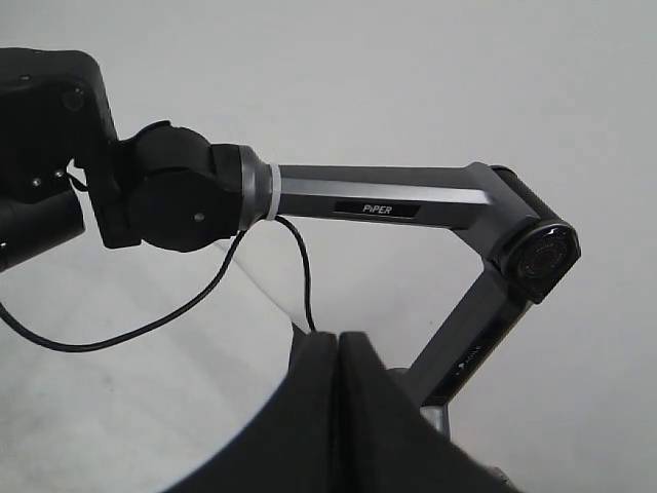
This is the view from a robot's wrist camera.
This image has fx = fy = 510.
What is the depth separation between point <308, 212> and point <149, 425>, the farther of the two?
A) 12 centimeters
B) 46 centimeters
C) 24 centimeters
-> A
Point <64, 401>: less than 100 centimeters from camera?
A) No
B) Yes
-> B
From where the camera is, is point <225, 199> the more distant one compared to point <67, 340>?
A) Yes
B) No
-> B
